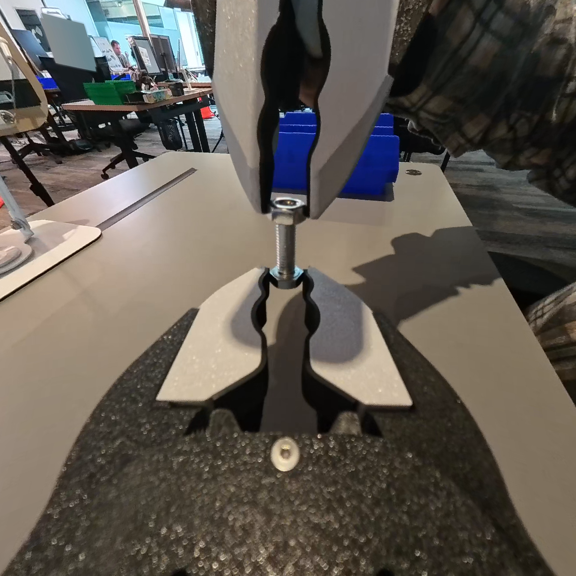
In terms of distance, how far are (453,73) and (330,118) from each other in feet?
0.54

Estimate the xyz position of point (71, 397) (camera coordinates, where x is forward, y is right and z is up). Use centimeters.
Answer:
(19.9, -17.9, -9.0)

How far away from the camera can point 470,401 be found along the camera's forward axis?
0.615ft

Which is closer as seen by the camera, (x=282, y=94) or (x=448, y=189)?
(x=282, y=94)

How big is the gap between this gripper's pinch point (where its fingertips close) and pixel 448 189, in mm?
498

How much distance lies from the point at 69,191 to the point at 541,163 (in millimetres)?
3477

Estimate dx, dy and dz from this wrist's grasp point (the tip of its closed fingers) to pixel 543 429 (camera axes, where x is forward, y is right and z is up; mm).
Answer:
(28, 183, -111)

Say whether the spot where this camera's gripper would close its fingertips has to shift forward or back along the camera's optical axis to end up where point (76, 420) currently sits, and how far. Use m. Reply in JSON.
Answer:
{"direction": "forward", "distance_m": 0.043}

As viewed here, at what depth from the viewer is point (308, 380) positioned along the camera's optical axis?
0.240ft

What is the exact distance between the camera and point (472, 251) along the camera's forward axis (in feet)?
1.08

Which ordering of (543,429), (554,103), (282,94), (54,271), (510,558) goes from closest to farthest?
(510,558)
(282,94)
(543,429)
(554,103)
(54,271)

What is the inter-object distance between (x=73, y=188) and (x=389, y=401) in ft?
11.64

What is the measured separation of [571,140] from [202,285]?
1.282ft

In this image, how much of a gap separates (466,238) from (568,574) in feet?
1.11

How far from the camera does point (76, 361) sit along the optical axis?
0.22 meters

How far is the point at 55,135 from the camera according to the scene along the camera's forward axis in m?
3.79

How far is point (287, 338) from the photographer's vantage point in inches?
9.29

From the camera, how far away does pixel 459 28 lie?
6.24 inches

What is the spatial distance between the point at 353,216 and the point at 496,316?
244mm

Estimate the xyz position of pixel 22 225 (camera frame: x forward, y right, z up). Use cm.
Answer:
(37.1, -40.8, 9.6)

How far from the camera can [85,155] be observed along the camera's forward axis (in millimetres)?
3431

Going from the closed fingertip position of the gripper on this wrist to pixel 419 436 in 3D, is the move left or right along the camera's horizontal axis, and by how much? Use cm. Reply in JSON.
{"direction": "right", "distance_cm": 3.2}

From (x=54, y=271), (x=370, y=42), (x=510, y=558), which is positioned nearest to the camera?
(x=510, y=558)

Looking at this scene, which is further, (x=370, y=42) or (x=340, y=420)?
(x=370, y=42)

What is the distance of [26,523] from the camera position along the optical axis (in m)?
0.14

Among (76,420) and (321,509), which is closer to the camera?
(321,509)

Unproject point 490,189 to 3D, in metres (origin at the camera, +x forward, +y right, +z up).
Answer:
(2.230, 1.865, 0.912)
